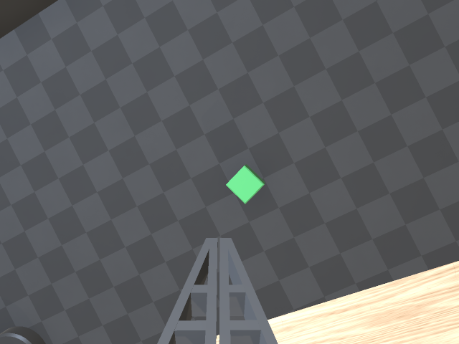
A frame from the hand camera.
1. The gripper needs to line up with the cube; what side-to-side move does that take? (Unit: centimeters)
Seen from the wrist camera, the cube is offset from the fingertips by 2.9cm right.
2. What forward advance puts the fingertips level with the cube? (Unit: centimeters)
Ignoring sideways offset, the cube is ahead of the fingertips along the approach axis by 21.6cm.
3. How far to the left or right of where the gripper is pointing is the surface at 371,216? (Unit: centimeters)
The lateral shift required before the jaws line up with the surface at 371,216 is 18.6cm right.
